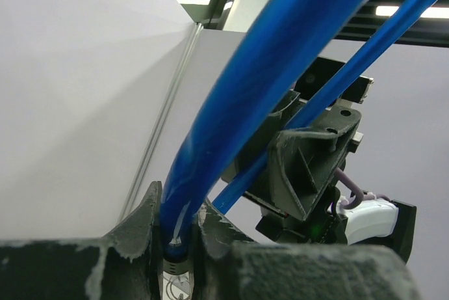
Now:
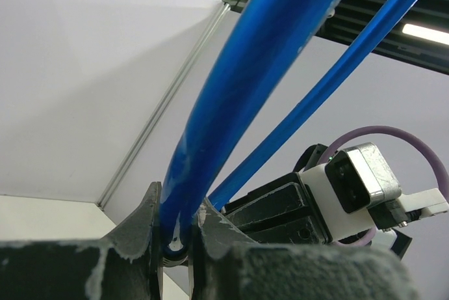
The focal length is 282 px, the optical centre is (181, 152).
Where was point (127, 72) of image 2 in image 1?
[116, 106]
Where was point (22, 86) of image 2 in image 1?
[17, 138]
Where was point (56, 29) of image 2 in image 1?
[41, 79]
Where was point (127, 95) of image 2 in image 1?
[120, 127]
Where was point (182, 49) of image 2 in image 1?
[165, 73]
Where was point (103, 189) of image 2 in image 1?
[114, 223]
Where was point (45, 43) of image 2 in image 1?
[33, 94]
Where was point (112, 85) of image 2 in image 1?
[103, 121]
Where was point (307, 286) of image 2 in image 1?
on the gripper
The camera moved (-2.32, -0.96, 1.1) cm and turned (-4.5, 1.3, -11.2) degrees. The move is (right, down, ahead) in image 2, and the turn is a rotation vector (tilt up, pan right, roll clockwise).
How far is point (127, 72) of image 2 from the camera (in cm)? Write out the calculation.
Same point in image 1: (116, 106)
Lens distortion: small
With the camera's turn undone = (116, 106) rotated by (4.5, -1.3, 11.2) degrees = (121, 70)
Disparity in x = 121 - 127 = -6 px, too small to triangulate
Depth by eye ~ 92.4 cm
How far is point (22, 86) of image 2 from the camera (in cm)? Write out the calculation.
Same point in image 1: (17, 138)
Lens distortion: small
With the camera's turn undone = (17, 138) rotated by (4.5, -1.3, 11.2) degrees = (15, 82)
Disparity in x = 15 - 22 = -7 px, too small to triangulate
Depth by eye ~ 69.0 cm
